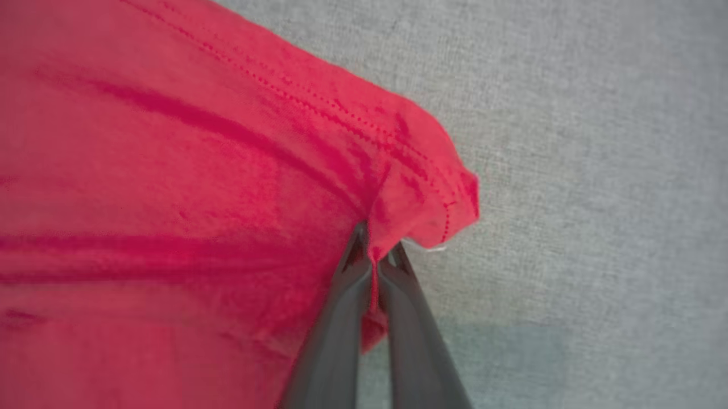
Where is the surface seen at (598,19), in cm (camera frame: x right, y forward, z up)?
(9.2, 10.4, 7.2)

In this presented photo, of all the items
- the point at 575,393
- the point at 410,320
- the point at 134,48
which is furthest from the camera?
the point at 575,393

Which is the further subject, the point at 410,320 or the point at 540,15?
the point at 540,15

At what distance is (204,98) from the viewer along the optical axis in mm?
90

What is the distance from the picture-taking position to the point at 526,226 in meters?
0.102

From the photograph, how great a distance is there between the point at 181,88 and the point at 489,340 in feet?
0.457

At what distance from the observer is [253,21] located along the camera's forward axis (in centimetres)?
9.3

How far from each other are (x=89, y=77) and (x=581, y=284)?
0.620 ft

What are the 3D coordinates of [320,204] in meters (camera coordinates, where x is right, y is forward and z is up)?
(-0.014, 0.095, -0.001)

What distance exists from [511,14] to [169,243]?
0.145m

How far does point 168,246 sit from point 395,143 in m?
0.083

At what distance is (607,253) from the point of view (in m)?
0.106

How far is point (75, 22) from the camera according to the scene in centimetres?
8.4

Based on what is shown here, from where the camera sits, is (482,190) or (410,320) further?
(482,190)

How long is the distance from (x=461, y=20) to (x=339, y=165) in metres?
0.069

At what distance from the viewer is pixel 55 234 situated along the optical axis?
0.283 ft

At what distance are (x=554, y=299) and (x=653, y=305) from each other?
0.158ft

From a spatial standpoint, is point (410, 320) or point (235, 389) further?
point (235, 389)

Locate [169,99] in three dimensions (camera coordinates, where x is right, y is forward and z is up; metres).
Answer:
(-0.063, 0.089, 0.033)

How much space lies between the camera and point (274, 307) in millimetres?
93

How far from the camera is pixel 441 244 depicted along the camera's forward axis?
0.099m

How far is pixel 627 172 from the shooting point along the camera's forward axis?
10.6 centimetres

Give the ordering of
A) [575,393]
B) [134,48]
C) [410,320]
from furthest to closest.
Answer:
[575,393] > [134,48] > [410,320]
